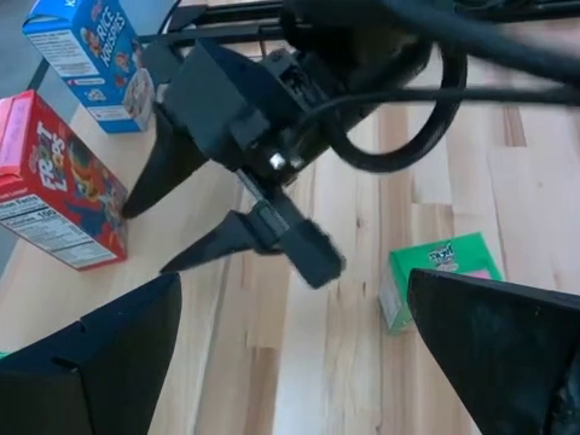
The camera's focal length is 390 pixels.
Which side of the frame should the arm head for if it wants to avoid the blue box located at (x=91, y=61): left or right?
Right.
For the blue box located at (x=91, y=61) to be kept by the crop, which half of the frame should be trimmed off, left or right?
Right.
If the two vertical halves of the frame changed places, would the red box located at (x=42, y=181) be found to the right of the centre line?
Yes.
